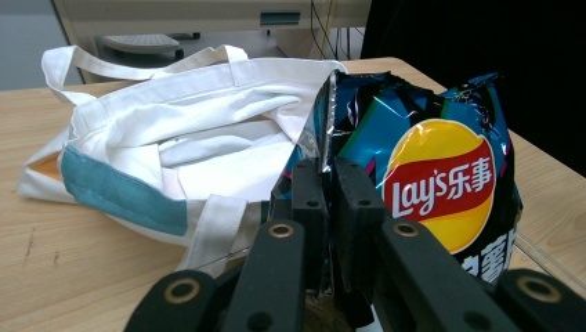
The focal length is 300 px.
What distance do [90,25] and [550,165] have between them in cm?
154.4

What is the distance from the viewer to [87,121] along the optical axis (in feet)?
0.912

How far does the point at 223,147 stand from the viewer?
359mm

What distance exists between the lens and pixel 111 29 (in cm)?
125.5

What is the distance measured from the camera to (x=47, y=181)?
27.6 centimetres

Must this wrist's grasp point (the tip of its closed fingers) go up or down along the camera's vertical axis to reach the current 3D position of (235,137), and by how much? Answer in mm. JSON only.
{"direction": "up", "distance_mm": 43}

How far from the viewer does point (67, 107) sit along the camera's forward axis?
40.1 centimetres

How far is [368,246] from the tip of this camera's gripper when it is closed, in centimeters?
3.8

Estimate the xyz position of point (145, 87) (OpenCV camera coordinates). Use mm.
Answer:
(-166, -88, 335)

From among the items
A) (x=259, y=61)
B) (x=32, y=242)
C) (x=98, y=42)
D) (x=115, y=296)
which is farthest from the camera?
(x=98, y=42)

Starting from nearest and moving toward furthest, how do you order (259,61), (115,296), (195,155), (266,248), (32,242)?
(266,248), (115,296), (32,242), (195,155), (259,61)

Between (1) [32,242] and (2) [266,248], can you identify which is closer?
(2) [266,248]

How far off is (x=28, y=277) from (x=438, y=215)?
0.301 m

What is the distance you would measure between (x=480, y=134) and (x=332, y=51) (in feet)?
6.053

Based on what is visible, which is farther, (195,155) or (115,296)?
(195,155)

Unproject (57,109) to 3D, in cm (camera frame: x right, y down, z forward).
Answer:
(-31.2, -7.4, 39.3)

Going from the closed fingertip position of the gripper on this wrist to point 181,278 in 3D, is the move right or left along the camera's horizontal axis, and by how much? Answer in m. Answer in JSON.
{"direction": "left", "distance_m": 0.031}

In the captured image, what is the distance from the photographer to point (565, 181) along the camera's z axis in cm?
41.7

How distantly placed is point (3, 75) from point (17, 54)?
110mm

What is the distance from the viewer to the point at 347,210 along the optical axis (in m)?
0.081

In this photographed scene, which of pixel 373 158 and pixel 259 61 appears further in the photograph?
pixel 259 61

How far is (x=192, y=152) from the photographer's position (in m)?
0.344

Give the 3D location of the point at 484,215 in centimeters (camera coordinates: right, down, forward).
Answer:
(8.6, 2.2, 13.5)

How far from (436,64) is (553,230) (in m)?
1.345

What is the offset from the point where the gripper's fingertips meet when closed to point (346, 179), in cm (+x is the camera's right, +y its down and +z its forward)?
(0.7, -0.3, -2.1)

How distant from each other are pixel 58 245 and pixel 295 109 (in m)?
0.281

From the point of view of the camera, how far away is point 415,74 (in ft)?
2.067
